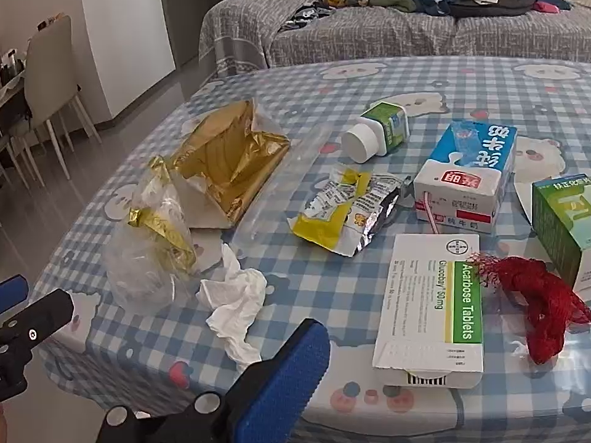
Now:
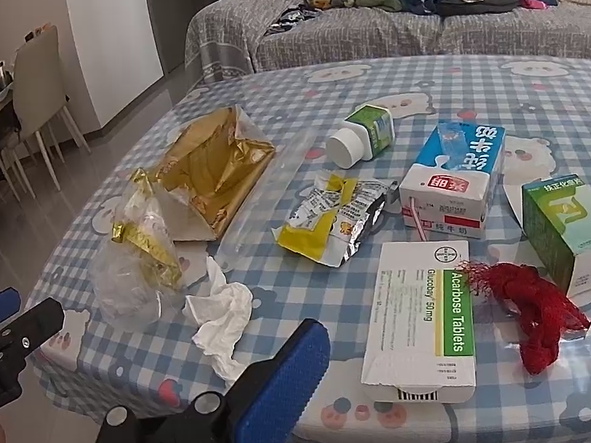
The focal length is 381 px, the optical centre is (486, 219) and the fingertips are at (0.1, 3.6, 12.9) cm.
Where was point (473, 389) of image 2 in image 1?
[480, 375]
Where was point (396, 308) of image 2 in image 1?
[408, 296]
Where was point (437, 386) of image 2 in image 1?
[445, 371]
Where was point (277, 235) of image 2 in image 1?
[292, 225]
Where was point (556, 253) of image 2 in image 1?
[564, 249]
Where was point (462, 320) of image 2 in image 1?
[472, 310]
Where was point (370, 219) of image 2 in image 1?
[384, 211]
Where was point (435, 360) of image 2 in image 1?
[445, 346]
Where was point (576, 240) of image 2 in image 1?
[584, 236]
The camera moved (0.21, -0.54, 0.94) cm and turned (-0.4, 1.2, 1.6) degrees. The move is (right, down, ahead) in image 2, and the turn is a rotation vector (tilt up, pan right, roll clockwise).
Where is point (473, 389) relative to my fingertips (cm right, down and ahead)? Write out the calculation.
Same point in image 1: (480, 375)
Lens distortion: too large to triangulate
Estimated depth ≈ 18.7 cm
Right of the camera ≈ -0.7 cm
Down from the camera ≈ 9.0 cm
From the fingertips = (right, down, depth) - fingertips = (-0.7, 9.0, 18.7) - (0.1, 3.6, 12.9) = (-0.8, 5.4, 5.8) cm
Between the fingers? no
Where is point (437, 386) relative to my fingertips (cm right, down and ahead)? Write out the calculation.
Same point in image 1: (445, 371)
Lens distortion: too large to triangulate
Estimated depth ≈ 18.2 cm
Right of the camera ≈ -2.5 cm
Down from the camera ≈ 8.7 cm
From the fingertips = (right, down, depth) - fingertips = (-2.5, 8.7, 18.2) - (0.1, 3.6, 12.9) = (-2.6, 5.1, 5.3) cm
Between the fingers? no
